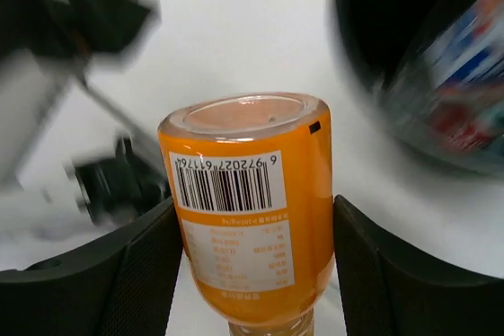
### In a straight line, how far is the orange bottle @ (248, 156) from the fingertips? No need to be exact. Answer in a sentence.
Measured from the fingertips, the orange bottle is 54 mm away.

